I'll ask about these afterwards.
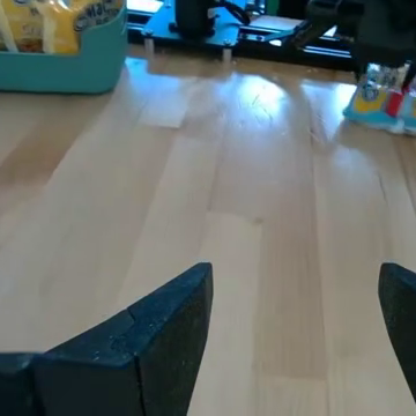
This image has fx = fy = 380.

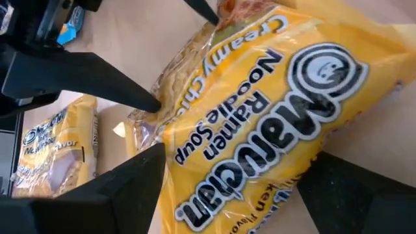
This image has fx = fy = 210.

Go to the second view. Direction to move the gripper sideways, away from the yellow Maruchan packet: left.
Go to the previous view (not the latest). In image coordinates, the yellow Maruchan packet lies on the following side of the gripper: left.
